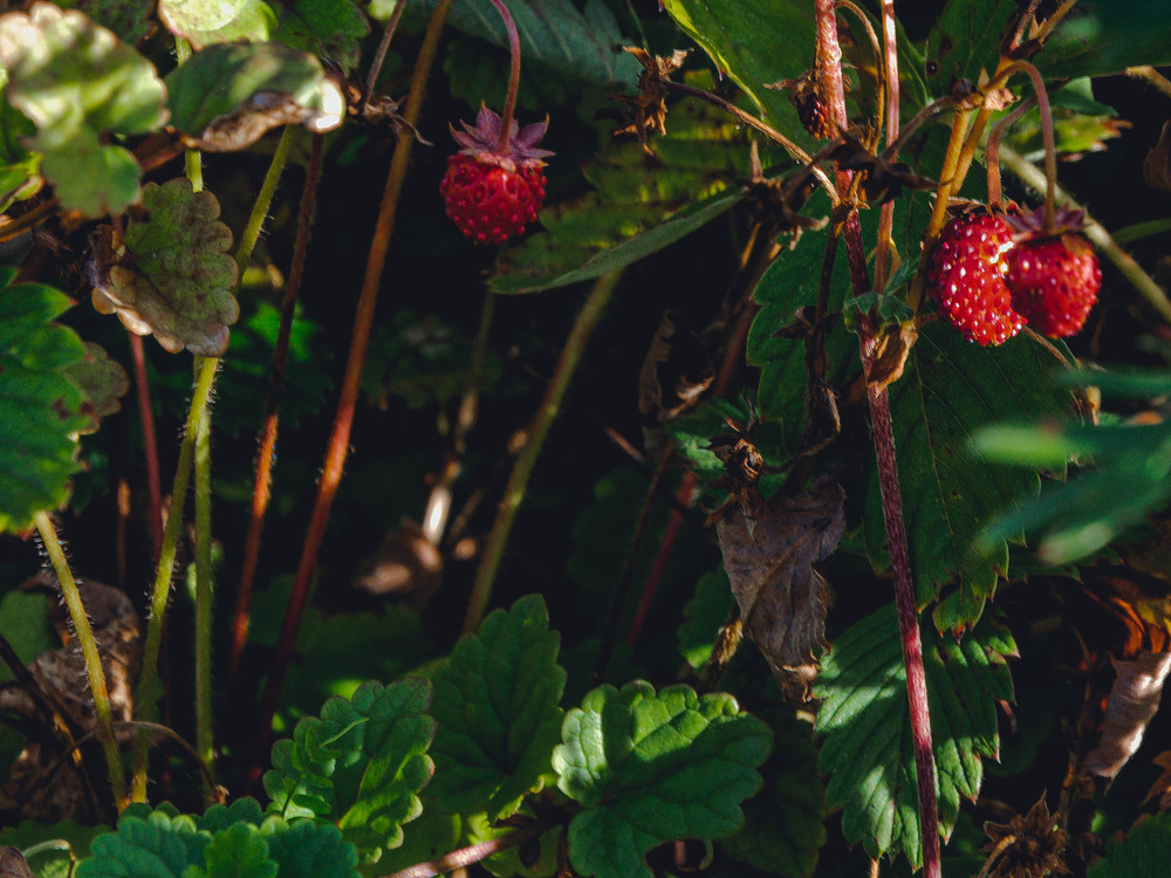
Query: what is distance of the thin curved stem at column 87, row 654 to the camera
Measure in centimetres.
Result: That's 23.2 cm.
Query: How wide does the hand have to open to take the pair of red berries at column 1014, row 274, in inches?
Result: Just about 0.8 in.
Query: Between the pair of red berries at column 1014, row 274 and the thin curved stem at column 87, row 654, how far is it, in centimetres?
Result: That's roughly 12.0 cm.
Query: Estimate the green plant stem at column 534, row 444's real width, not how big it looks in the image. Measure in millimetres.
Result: Just about 2 mm.
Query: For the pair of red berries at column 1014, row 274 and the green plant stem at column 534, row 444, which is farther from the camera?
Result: The green plant stem sits farther back.
